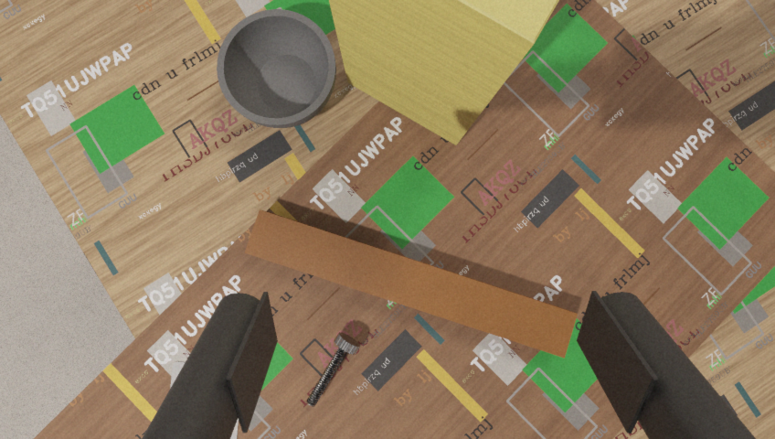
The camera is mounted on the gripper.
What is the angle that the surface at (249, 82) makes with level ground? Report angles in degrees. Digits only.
45

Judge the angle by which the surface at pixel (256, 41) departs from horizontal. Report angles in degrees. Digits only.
64

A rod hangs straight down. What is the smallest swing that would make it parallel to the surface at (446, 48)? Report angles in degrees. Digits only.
0

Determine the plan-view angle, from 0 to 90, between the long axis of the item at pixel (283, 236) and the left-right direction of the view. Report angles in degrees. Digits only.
18

